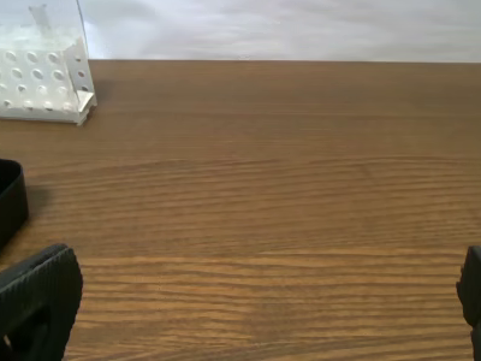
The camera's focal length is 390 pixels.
On which side, left or right, of the fingers is the white rack at (x=6, y=80)?
Answer:
Left.
Give me the depth of the white rack at (x=6, y=80).
Answer:
41.5 cm.
